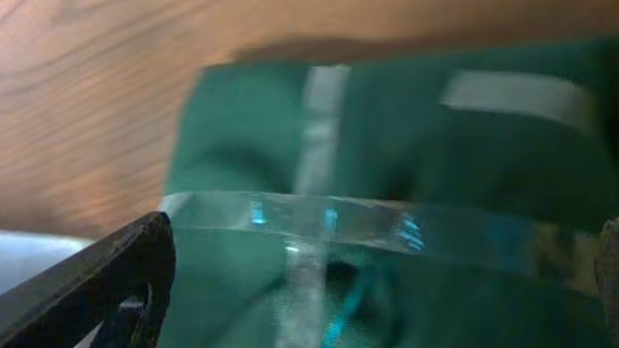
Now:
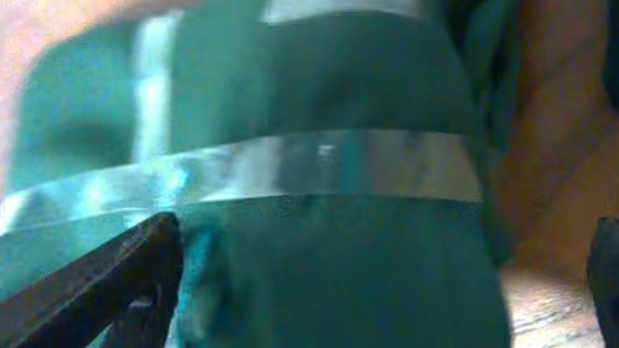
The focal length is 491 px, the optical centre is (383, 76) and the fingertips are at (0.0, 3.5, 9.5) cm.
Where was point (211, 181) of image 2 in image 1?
[376, 230]
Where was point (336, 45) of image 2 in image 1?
[509, 140]
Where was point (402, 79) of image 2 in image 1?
[566, 182]
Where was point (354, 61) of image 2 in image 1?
[525, 157]
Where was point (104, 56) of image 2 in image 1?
[273, 91]
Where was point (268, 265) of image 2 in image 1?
[435, 319]
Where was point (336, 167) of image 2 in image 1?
[500, 246]
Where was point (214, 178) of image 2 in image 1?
[379, 228]
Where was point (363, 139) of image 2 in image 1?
[526, 227]
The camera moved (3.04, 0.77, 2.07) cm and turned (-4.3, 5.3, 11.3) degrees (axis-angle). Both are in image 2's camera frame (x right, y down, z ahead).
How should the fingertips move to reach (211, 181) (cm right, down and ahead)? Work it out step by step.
In image 1: (376, 230)
Lens distortion: small
With the camera's turn undone = (376, 230) rotated by (4.3, -5.3, -11.3) degrees = (358, 194)
Parallax in x = 358 - 211 = 147 px
Pixels from centre = 358 - 383 = -25 px
Depth = (focal length × move right - pixels from centre × move ahead) / parallax = (491 × 3.04 - (-25) × 2.07) / 147 = (1492.64 - (-51.75)) / 147 = 1544.39 / 147 = 10.5 cm
Right of the camera = (x - centre x) × depth / focal length = (211 - 383) × 10.5 / 491 = -3.7 cm
Down from the camera = (y - centre y) × depth / focal length = (181 - 76) × 10.5 / 491 = 2.2 cm
Offset = (right, down, depth) - fingertips = (-3.7, 2.2, 10.5) - (0.0, 3.5, 9.5) = (-3.7, -1.3, 1.0) cm
Would closing now pinch that exact spot? maybe
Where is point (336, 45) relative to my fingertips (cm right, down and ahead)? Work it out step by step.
In image 1: (509, 140)
Lens distortion: small
With the camera's turn undone = (509, 140) rotated by (4.3, -5.3, -11.3) degrees = (468, 81)
Parallax in x = 468 - 336 = 132 px
Pixels from centre = 468 - 383 = 85 px
Depth = (focal length × move right - pixels from centre × move ahead) / parallax = (491 × 3.04 - 85 × 2.07) / 132 = (1492.64 - 175.95) / 132 = 1316.69 / 132 = 10.0 cm
Right of the camera = (x - centre x) × depth / focal length = (336 - 383) × 10.0 / 491 = -1.0 cm
Down from the camera = (y - centre y) × depth / focal length = (45 - 76) × 10.0 / 491 = -0.6 cm
Offset = (right, down, depth) - fingertips = (-1.0, -0.6, 10.0) - (0.0, 3.5, 9.5) = (-1.0, -4.1, 0.5) cm
Would closing now pinch that exact spot? no
